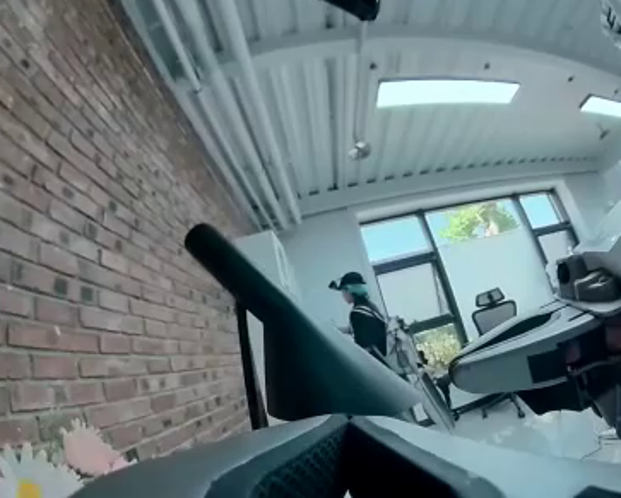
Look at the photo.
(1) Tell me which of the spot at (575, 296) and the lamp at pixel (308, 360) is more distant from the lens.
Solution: The more distant is the lamp at pixel (308, 360).
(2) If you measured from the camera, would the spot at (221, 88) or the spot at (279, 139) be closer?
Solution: The spot at (221, 88), by the look of it.
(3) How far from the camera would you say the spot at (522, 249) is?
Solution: Somewhere near 305.0cm.
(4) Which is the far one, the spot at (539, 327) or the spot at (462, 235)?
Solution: It's the spot at (462, 235).
